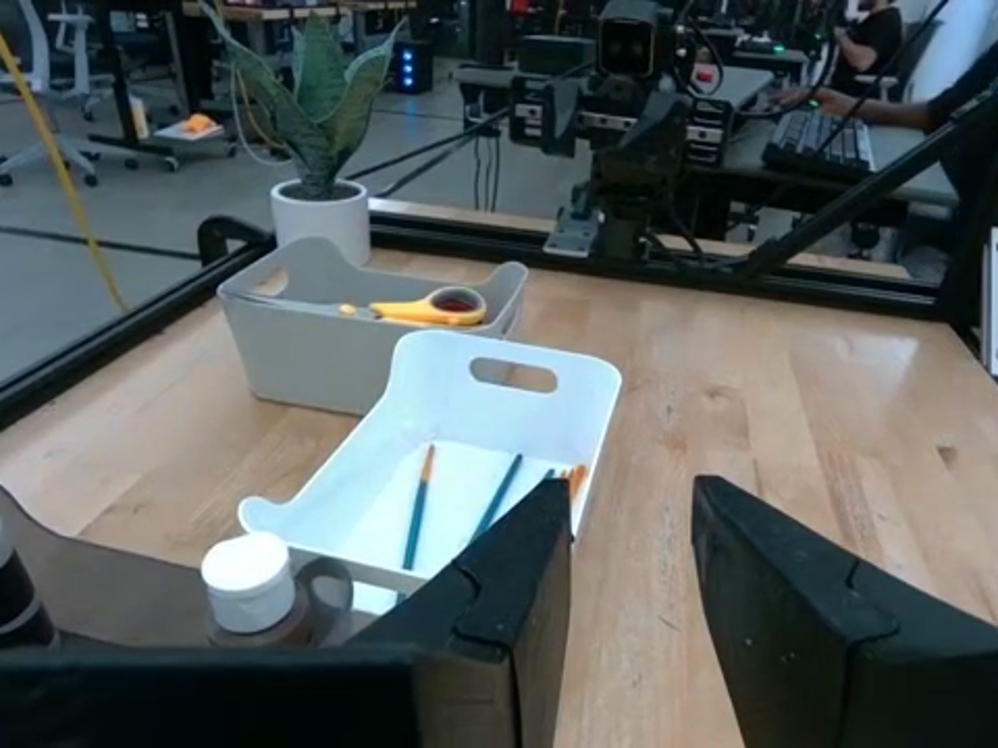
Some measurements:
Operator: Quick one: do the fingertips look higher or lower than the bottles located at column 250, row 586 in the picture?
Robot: Higher.
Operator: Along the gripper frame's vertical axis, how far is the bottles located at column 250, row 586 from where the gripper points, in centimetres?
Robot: Down: 8 cm.
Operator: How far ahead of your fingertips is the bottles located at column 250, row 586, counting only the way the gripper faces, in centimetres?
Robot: 8 cm.
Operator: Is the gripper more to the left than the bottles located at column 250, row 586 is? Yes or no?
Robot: No.
